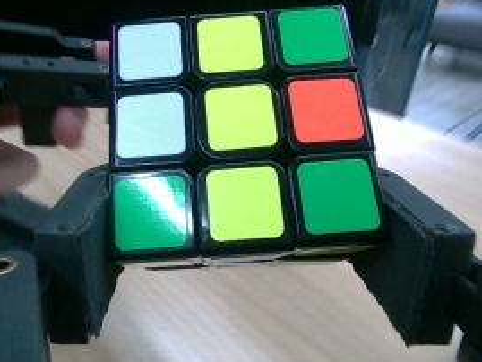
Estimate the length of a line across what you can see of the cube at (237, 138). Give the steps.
True size ~ 5.8 cm
Edges: (112, 146), (370, 130)
Size in the image = sqrt((370 - 112)**2 + (146 - 130)**2) = 258 px
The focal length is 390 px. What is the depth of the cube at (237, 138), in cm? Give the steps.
Distance = focal length * true size / size in the image = 390 * 5.8 / 258 = 8.8 cm
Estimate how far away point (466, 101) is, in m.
2.24
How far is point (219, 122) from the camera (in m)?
0.09
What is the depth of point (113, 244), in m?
0.08
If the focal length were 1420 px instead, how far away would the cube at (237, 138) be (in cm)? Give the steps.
Distance = focal length * true size / size in the image = 1420 * 5.8 / 258 = 31.9 cm
